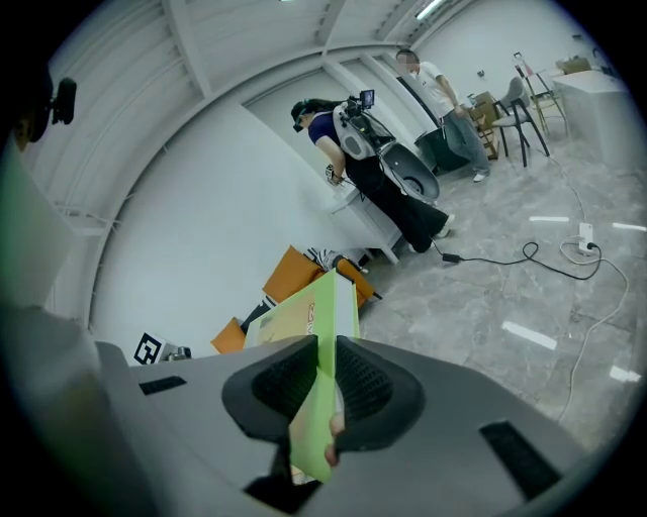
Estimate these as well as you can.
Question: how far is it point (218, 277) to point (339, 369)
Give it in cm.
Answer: My estimate is 177.0 cm.

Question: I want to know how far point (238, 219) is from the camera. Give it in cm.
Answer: 142.5 cm or so.

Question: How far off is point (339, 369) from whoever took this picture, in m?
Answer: Its depth is about 0.097 m.

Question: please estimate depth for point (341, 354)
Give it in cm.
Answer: Roughly 9.8 cm.

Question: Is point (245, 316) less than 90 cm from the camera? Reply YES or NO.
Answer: NO

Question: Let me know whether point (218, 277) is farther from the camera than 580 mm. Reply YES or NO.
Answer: YES

